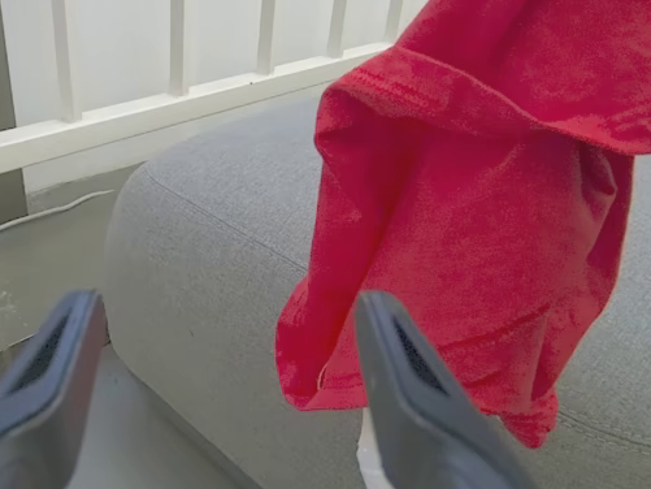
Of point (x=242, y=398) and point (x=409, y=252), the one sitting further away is point (x=242, y=398).
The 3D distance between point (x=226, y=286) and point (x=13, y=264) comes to 471 millimeters.
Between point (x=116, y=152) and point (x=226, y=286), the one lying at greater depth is point (x=116, y=152).
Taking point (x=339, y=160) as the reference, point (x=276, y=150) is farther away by 335 millimeters.
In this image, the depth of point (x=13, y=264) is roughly 819 millimeters.
